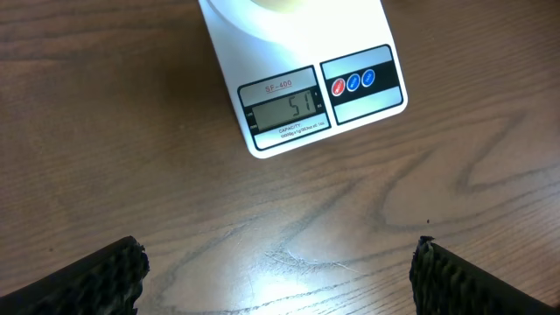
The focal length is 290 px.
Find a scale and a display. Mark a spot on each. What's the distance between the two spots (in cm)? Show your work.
Scale: at (308, 57), depth ~ 23.7 cm
Display: at (292, 108), depth ~ 23.9 cm
Offset across the image ~ 4.4 cm
Depth offset = 23.9 - 23.7 = 0.2 cm
Distance = sqrt(offset across the image**2 + depth offset**2) = sqrt(4.4**2 + 0.2**2) = 4.4 cm
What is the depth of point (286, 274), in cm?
25.2
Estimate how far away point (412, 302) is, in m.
0.27
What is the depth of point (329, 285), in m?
0.26
